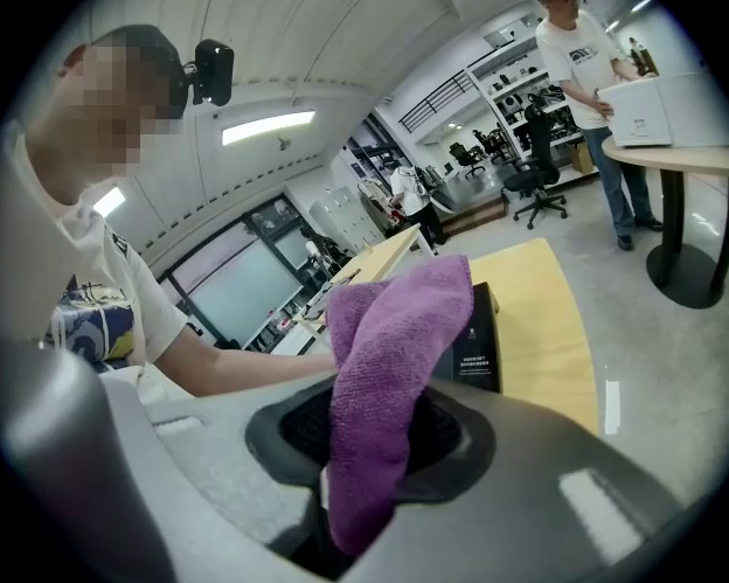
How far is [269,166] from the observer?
2.446 m

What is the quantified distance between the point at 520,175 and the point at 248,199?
373.3cm

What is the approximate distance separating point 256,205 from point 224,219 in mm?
651

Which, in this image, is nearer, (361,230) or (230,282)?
(230,282)

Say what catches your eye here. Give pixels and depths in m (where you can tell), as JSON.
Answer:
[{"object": "cloth", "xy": [391, 341]}, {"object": "telephone", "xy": [478, 341], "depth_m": 0.220}]

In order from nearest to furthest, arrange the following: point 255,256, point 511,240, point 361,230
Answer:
1. point 511,240
2. point 255,256
3. point 361,230

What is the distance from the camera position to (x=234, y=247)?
2596mm

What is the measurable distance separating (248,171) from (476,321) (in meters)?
3.335

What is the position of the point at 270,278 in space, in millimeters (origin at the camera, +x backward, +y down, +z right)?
(-2902, -221, -1645)

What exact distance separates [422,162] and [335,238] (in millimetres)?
5709

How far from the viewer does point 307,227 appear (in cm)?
335.3

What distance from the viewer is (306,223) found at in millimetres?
3366

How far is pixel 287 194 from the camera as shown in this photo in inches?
120.27

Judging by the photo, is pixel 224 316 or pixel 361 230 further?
pixel 361 230

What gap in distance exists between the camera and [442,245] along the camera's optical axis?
101.69 inches

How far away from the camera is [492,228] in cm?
193.5

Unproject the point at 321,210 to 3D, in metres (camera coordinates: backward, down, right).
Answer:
(-2.918, -1.416, -0.757)

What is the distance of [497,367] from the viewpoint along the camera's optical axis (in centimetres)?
18.8
